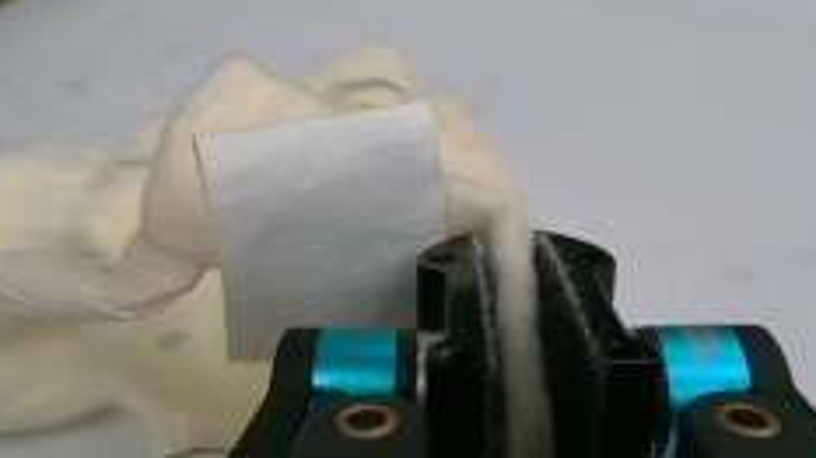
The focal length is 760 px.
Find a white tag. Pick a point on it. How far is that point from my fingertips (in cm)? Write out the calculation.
Where the fingertips would meet: pixel (490, 316), depth ≈ 11.2 cm
White tag: pixel (323, 190), depth ≈ 10.4 cm
Ahead = object depth - fingertip depth = 10.4 - 11.2 = -0.8 cm
Right of the fingertips ≈ -2.3 cm
Down from the fingertips ≈ -1.8 cm
Distance = √(ahead² + right² + down²) = √((-0.8)² + (-2.3)² + (-1.8)²) = 3.0 cm
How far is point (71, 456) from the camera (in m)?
0.199
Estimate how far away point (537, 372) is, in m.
0.093
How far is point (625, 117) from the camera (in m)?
0.278
